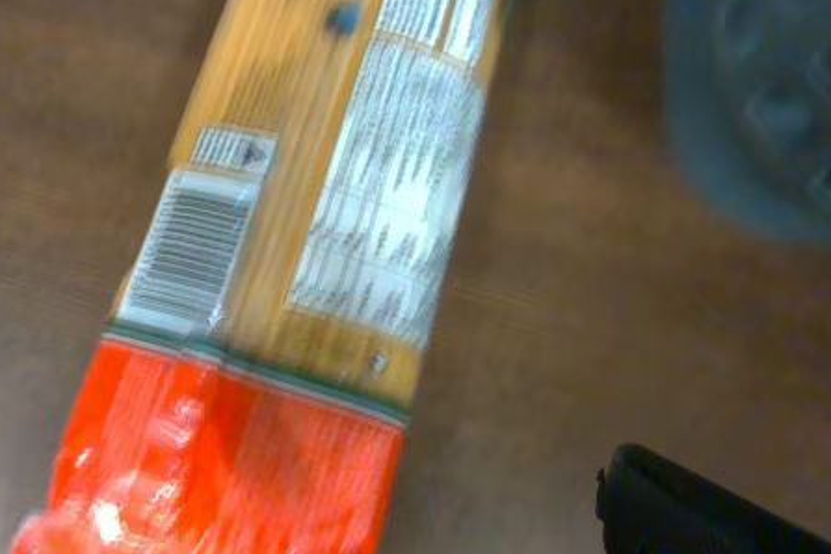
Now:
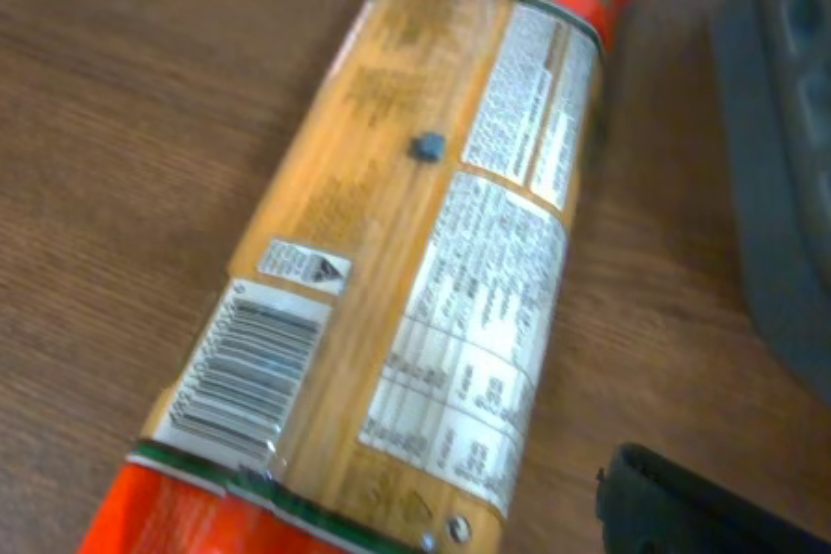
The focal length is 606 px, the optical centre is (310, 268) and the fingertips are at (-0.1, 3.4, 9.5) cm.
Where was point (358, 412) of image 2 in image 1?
[288, 277]
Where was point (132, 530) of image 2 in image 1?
[110, 391]
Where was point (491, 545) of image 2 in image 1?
[409, 370]
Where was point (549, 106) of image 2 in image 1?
out of view
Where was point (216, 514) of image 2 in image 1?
[175, 372]
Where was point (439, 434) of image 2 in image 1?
[358, 287]
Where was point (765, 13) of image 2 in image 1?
out of view
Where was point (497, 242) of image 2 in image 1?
[409, 107]
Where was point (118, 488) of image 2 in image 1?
[96, 360]
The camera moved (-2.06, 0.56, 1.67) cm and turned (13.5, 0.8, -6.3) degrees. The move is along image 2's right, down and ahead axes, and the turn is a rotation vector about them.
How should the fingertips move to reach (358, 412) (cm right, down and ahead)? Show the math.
Same point in image 1: (288, 277)
Lens distortion: small
With the camera's turn undone = (288, 277) rotated by (-13.5, -0.8, 6.3) degrees = (270, 420)
Parallax in x = 270 - 358 = -88 px
Pixels from centre = 270 - 310 = -40 px
Depth = (focal length · move right - pixels from centre · move ahead) / parallax = (606 · (-2.06) - (-40) · 1.67) / (-88) = (-1248.36 - (-66.8)) / (-88) = -1181.56 / (-88) = 13.4 cm
Right of the camera = (x - centre x) · depth / focal length = (358 - 310) · 13.4 / 606 = 1.1 cm
Down from the camera = (y - centre y) · depth / focal length = (412 - 268) · 13.4 / 606 = 3.2 cm
Offset = (right, down, depth) - fingertips = (1.1, 3.2, 13.4) - (-0.1, 3.4, 9.5) = (1.2, -0.2, 3.9) cm
If I closed now, would that point be between the fingertips? no
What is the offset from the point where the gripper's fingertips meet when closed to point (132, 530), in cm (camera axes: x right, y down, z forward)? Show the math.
Same point in image 1: (110, 391)
Lens distortion: small
With the camera's turn undone = (110, 391) rotated by (-13.5, -0.8, 6.3) degrees = (63, 525)
Parallax in x = 63 - 132 = -69 px
Pixels from centre = 63 - 310 = -247 px
Depth = (focal length · move right - pixels from centre · move ahead) / parallax = (606 · (-2.06) - (-247) · 1.67) / (-69) = (-1248.36 - (-412.49)) / (-69) = -835.87 / (-69) = 12.1 cm
Right of the camera = (x - centre x) · depth / focal length = (132 - 310) · 12.1 / 606 = -3.6 cm
Down from the camera = (y - centre y) · depth / focal length = (530 - 268) · 12.1 / 606 = 5.2 cm
Offset = (right, down, depth) - fingertips = (-3.6, 5.2, 12.1) - (-0.1, 3.4, 9.5) = (-3.5, 1.8, 2.6) cm
If I closed now, would that point be between the fingertips? no
